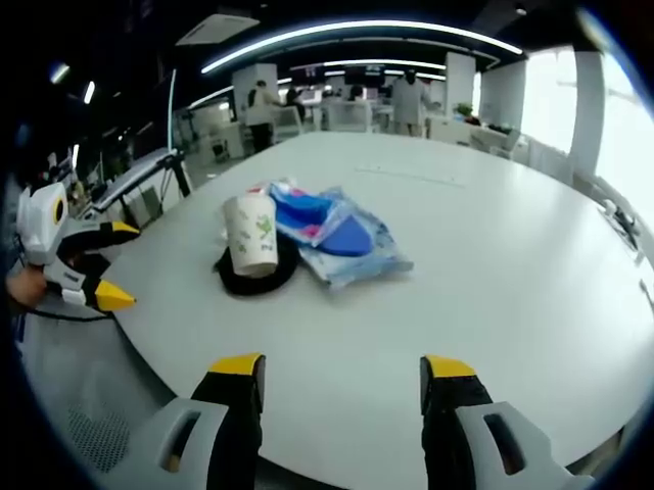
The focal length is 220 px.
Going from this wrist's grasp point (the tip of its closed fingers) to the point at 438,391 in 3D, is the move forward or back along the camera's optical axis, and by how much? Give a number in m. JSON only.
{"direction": "back", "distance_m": 0.058}

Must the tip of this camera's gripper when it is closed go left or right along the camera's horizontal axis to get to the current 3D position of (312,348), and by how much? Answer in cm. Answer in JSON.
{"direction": "left", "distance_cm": 3.5}

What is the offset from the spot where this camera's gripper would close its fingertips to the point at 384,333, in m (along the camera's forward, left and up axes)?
(0.066, -0.033, -0.019)

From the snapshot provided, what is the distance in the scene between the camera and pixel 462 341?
176 mm

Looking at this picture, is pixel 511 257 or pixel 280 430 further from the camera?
pixel 511 257

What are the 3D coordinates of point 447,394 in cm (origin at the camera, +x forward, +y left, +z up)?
(6.6, -4.4, -5.7)

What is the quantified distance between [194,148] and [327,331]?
191.87 inches

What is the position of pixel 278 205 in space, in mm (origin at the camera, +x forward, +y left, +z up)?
(321, 93, 77)

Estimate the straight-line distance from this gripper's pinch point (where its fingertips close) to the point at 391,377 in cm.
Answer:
6.8

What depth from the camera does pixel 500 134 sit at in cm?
213.4

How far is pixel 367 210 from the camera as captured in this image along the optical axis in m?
0.362

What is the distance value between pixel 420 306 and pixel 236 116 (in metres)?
4.767

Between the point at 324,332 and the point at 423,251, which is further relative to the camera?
the point at 423,251

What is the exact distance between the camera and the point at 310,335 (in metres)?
0.196

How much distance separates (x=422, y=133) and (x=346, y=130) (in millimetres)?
1088

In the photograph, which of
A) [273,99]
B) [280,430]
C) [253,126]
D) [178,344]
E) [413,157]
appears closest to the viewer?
[280,430]

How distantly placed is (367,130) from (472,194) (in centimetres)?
222.6

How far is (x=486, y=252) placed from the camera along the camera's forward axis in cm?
26.9

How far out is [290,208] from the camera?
313mm

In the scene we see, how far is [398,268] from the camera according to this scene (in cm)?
23.5

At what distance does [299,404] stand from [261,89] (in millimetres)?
3516

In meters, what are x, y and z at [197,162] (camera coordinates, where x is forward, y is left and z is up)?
(3.458, 2.884, 1.906)

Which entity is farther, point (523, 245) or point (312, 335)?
point (523, 245)

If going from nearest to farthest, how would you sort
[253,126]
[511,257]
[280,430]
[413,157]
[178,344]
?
[280,430] < [178,344] < [511,257] < [413,157] < [253,126]

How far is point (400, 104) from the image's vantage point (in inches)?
83.56

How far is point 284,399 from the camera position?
147 millimetres

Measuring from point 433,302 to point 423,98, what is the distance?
2.826 metres
